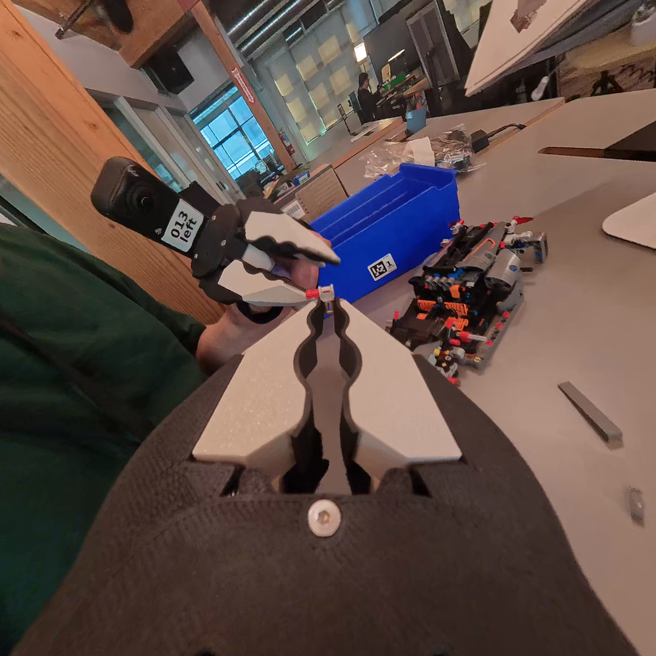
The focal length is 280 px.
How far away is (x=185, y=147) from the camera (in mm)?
4372

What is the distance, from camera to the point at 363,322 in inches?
4.40

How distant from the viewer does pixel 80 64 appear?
2.88 meters

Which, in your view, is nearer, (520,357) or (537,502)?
(537,502)

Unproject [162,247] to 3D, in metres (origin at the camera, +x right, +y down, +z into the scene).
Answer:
(-0.369, -0.180, 0.614)

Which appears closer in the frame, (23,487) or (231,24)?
(23,487)

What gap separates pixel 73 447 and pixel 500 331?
388mm

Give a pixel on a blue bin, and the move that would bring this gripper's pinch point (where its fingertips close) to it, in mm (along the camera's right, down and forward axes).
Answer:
(386, 241), offset (87, -113, 255)

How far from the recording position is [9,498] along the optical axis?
0.18 metres

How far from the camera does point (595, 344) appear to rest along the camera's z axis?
22.5 cm

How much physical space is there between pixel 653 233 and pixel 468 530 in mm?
382

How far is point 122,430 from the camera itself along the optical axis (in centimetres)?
25.4

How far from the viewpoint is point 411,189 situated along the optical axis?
539 mm

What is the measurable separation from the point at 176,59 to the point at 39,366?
6.77 m

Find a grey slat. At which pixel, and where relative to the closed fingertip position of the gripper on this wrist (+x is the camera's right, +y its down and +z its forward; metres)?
(589, 411), offset (0.180, 0.073, 0.038)

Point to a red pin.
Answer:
(312, 294)

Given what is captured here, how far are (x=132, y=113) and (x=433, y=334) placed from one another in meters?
4.78

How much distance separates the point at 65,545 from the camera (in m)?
0.19

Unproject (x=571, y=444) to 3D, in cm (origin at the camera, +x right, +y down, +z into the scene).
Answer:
(16.7, 8.0, 18.8)

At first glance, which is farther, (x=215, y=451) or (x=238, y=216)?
(x=238, y=216)
